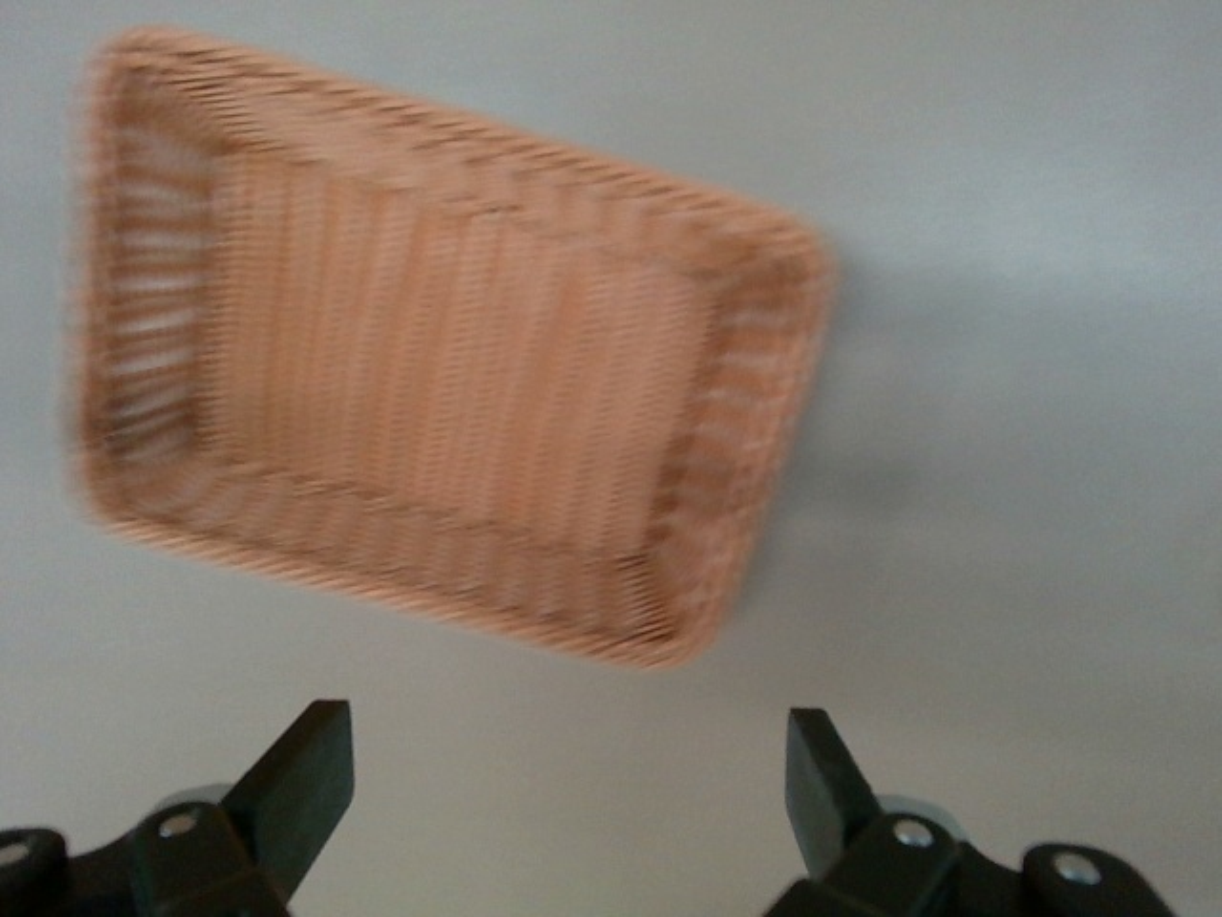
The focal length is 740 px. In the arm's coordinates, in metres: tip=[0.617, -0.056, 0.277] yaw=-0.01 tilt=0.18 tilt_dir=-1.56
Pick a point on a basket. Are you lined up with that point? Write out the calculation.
Basket: pixel (172, 478)
Spot straight below the gripper: (597, 450)
Error right in the image ≈ -0.234 m
Error up in the image ≈ -0.006 m
Image right, in the arm's axes = (cos(yaw), sin(yaw)) = (cos(-0.01), sin(-0.01)) = (1.000, -0.010)
Image up, in the arm's axes = (-sin(yaw), cos(yaw)) = (0.010, 1.000)
Move = error right × image right + error up × image up = -0.234 × (1.000, -0.010) + (-0.006) × (0.010, 1.000) = (-0.234, -0.004) m
Target = tip + move = (0.617, -0.056) + (-0.234, -0.004) = (0.383, -0.060) m
Distance to move = √((-0.234)² + (-0.004)²) = 0.234 m
Lined up (within 0.02 m)? 0.234 ≥ 0.02, so no
